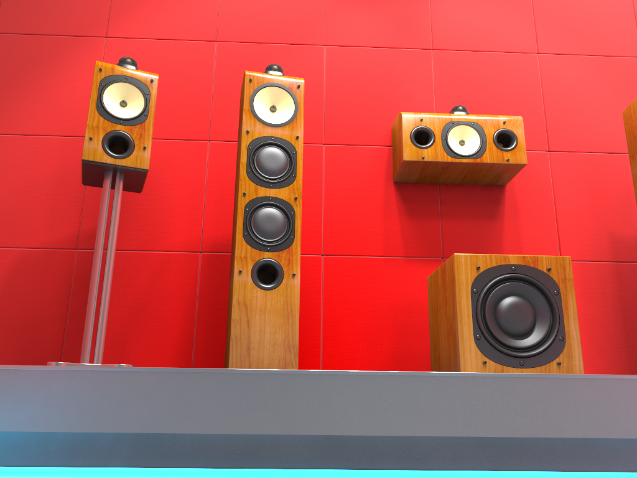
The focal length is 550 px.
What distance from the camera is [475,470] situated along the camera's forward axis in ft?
4.97

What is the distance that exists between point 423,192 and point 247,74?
934 millimetres

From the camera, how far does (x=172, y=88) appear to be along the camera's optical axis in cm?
246

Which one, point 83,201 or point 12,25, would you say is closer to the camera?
point 83,201

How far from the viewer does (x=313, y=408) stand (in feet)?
4.43

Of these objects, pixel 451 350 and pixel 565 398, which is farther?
pixel 451 350

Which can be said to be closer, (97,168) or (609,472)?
(609,472)

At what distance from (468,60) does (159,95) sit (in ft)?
4.65

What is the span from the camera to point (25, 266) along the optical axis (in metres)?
2.21

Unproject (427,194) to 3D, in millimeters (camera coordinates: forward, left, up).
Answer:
(2369, -466, 191)

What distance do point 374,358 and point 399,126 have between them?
95 cm

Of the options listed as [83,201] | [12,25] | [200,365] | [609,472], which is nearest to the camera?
[609,472]

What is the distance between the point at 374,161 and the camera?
7.87 feet

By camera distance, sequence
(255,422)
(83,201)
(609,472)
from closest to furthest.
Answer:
(255,422)
(609,472)
(83,201)

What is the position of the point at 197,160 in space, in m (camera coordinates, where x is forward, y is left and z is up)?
(2.37, 0.52, 0.33)

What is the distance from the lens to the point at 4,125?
2.37 m

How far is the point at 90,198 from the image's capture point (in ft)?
7.55

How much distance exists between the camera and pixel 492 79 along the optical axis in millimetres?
2538

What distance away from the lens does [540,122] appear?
8.16 feet

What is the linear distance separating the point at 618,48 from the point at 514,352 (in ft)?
5.98

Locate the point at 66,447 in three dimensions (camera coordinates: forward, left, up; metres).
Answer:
(1.49, 0.68, -0.56)

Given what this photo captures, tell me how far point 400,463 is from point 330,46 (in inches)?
72.2

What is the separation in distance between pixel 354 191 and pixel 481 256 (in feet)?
2.67
